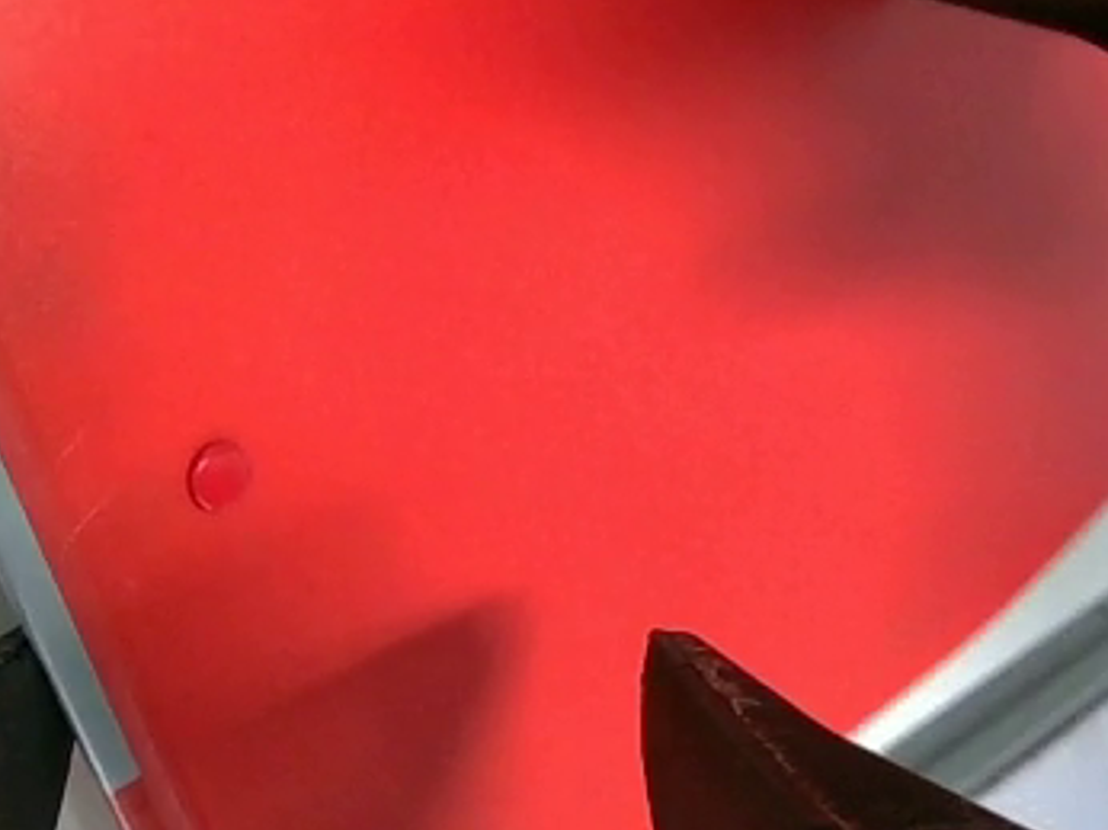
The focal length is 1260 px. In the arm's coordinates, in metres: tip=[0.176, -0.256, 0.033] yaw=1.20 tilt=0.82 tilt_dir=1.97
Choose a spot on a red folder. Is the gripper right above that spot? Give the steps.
Red folder: at (475, 248)
Going straight down, the gripper lands at: (302, 627)
Gap right in the image ≈ 0.028 m
Gap up in the image ≈ 0.044 m
Image right, in the arm's axes = (cos(yaw), sin(yaw)) = (cos(1.20), sin(1.20)) = (0.362, 0.932)
Image up, in the arm's axes = (-sin(yaw), cos(yaw)) = (-0.932, 0.362)
Move = gap right · image right + gap up · image up = 0.028 · (0.362, 0.932) + 0.044 · (-0.932, 0.362) = (-0.031, 0.042) m
New position = tip + move = (0.176, -0.256) + (-0.031, 0.042) = (0.145, -0.214) m
Length of the move = √((-0.031)² + 0.042²) = 0.052 m
Lined up (within 0.02 m)? 0.052 ≥ 0.02, so no
